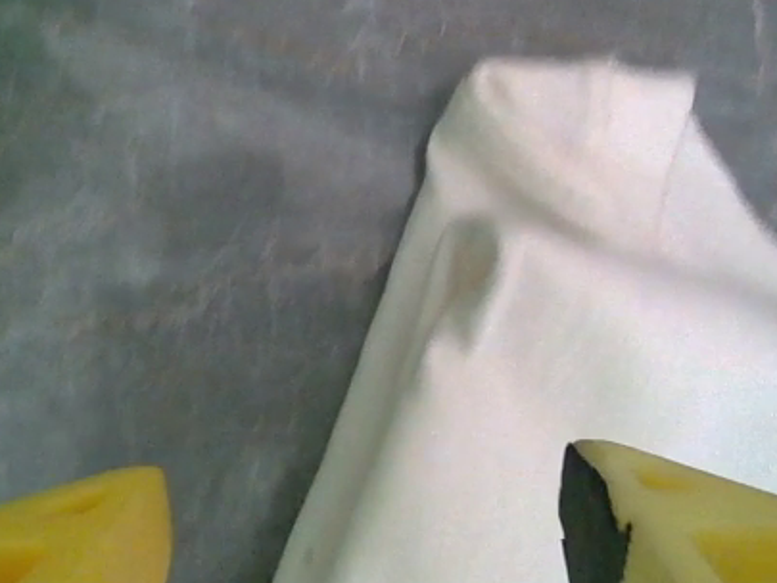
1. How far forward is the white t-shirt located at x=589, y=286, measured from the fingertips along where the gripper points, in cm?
That'd be 6.6 cm.
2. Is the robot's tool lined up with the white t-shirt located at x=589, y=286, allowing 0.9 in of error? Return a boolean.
false
